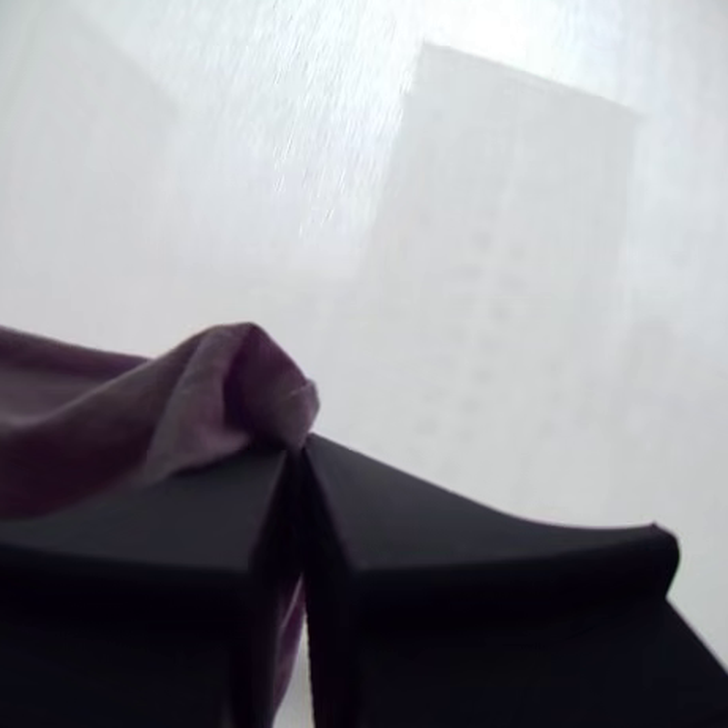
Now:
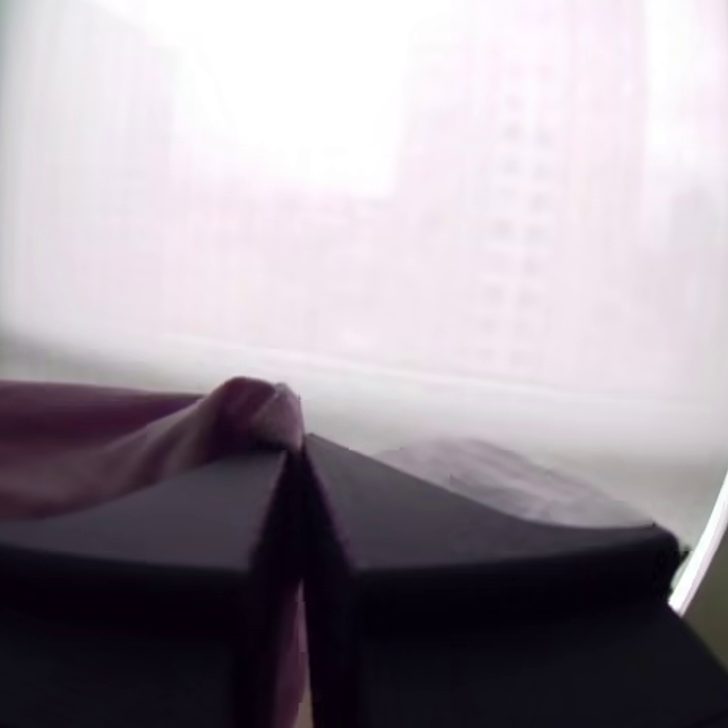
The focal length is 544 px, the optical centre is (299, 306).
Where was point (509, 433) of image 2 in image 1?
hidden
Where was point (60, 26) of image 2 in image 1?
[30, 46]
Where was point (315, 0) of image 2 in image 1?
[399, 96]
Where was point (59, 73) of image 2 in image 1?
[11, 114]
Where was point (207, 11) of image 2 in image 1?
[237, 74]
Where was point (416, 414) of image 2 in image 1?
hidden
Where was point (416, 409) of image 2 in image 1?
hidden
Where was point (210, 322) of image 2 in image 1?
hidden
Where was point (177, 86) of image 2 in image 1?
[170, 176]
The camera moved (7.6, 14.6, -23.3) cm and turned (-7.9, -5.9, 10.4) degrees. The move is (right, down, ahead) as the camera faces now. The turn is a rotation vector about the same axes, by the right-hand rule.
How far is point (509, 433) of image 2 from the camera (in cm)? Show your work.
Same point in image 1: hidden, so can't triangulate
Depth by eye ≈ 72.4 cm
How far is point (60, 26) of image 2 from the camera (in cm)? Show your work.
Same point in image 1: (30, 46)
Lens distortion: too large to triangulate
Depth by eye ≈ 75.7 cm
